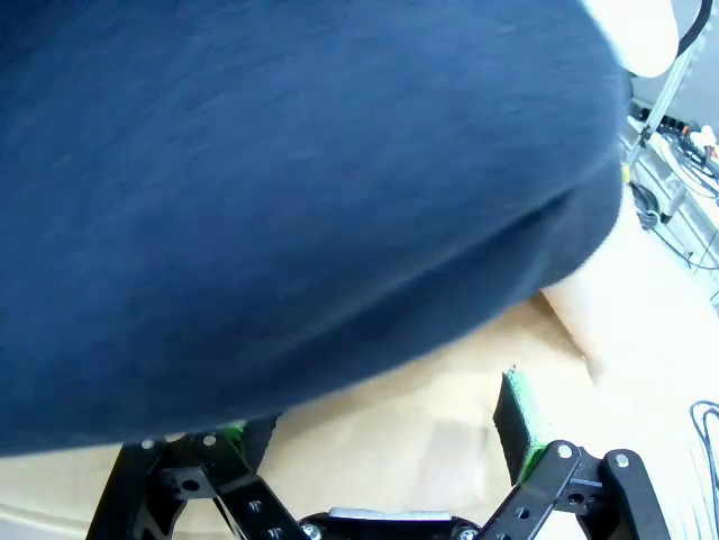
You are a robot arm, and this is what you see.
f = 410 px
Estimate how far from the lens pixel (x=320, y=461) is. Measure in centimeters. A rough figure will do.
24 cm or so.

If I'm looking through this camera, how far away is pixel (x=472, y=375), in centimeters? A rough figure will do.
Close to 29 cm.

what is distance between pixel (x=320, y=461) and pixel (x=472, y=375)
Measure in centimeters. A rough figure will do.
Around 13 cm.

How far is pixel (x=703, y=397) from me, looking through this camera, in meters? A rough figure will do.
0.45 m, roughly.

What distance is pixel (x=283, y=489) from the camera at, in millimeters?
Approximately 224 mm.

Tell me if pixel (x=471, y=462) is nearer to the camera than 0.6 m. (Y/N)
Y

